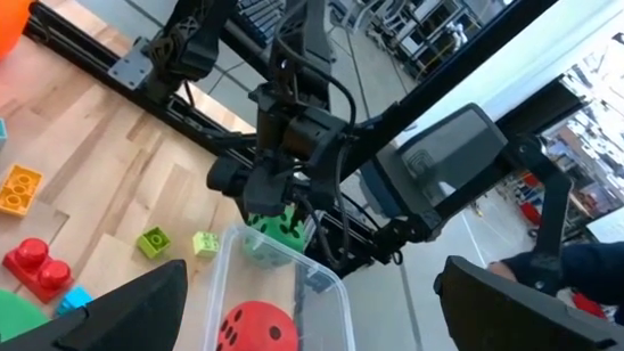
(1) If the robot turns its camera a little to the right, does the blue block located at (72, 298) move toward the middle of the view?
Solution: No.
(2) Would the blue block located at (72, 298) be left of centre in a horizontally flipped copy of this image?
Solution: No.
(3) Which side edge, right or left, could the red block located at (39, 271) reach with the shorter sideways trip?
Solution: Left.
